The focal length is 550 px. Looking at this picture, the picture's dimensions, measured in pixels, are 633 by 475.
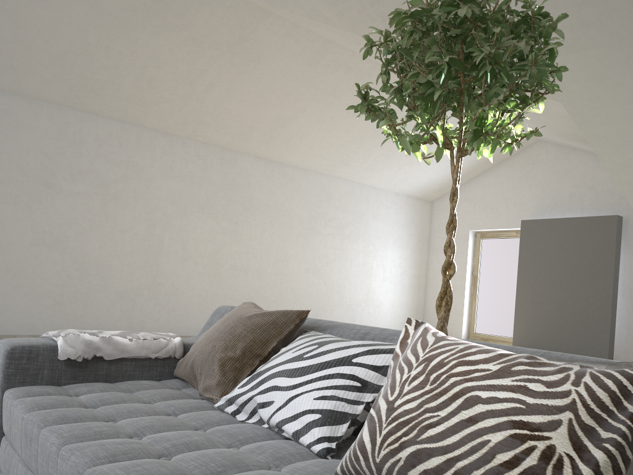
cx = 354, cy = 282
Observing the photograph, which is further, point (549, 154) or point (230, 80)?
point (549, 154)

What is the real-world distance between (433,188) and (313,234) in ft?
9.21

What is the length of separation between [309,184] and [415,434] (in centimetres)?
844

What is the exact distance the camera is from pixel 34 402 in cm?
155

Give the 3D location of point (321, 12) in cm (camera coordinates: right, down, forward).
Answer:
(-32, -261, 530)

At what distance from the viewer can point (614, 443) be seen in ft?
2.63

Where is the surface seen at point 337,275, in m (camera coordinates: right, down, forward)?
(-0.29, -0.13, 9.63)

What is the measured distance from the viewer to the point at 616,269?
819cm

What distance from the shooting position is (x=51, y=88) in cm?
631

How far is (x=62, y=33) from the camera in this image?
5603mm

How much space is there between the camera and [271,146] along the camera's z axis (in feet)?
27.1

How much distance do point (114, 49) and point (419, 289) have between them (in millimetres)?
6986

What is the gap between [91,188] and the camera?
22.5ft

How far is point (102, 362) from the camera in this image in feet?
6.38

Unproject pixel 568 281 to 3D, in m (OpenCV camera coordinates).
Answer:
(3.37, -0.03, 8.65)

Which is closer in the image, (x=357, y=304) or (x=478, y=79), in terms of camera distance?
(x=478, y=79)

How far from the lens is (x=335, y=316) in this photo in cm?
962

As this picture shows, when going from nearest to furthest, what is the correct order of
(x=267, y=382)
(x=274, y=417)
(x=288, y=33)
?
(x=274, y=417) < (x=267, y=382) < (x=288, y=33)

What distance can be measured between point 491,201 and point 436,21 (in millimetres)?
8813

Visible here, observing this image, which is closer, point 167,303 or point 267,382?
point 267,382

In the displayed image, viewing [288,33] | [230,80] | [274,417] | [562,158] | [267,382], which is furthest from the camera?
[562,158]

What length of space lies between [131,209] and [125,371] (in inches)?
227

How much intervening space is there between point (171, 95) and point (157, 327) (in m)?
3.04
